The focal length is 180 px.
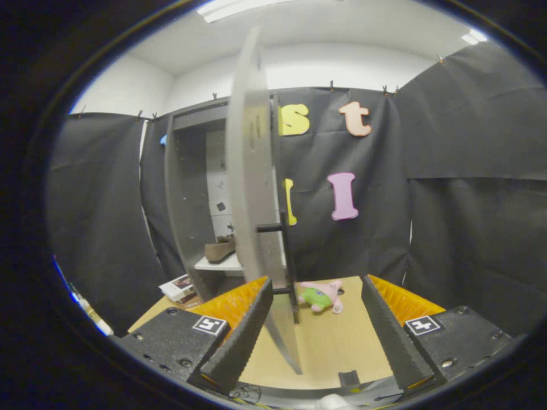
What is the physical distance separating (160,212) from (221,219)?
20.42 inches

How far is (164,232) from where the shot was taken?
3.365 ft

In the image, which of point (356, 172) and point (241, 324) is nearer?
point (241, 324)

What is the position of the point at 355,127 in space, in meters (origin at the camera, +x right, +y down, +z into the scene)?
(0.445, -0.523, 0.892)

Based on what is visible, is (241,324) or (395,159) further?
(395,159)

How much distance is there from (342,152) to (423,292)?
1.177 m

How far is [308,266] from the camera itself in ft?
3.484

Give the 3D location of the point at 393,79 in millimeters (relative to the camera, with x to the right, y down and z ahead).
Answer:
(777, -1076, 788)

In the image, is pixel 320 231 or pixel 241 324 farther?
pixel 320 231

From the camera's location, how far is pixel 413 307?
7.0 centimetres

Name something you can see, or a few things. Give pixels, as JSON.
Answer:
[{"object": "white shelf", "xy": [225, 265]}]

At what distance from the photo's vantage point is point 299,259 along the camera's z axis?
1.060 metres

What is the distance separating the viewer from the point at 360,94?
851 millimetres

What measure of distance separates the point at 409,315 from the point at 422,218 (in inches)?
42.34

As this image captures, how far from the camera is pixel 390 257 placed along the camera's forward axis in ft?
3.070

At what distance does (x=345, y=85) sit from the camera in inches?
33.94

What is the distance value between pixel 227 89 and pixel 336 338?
64.82 inches

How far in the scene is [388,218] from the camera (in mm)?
927
